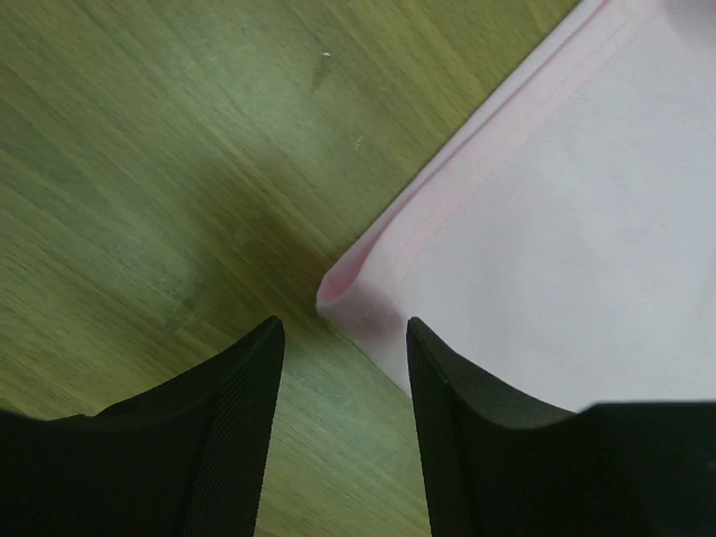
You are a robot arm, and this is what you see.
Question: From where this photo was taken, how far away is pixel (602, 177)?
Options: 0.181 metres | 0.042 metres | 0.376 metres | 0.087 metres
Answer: 0.181 metres

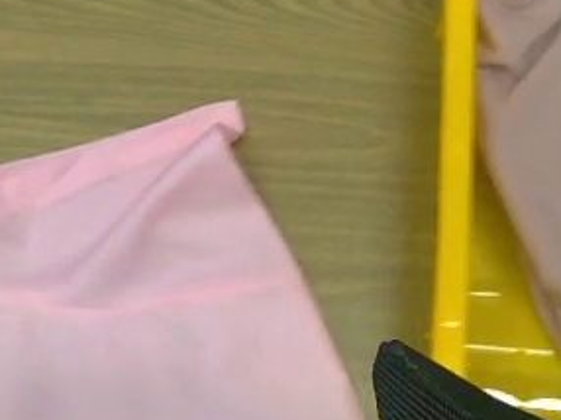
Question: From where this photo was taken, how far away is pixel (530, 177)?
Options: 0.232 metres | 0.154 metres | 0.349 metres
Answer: 0.349 metres

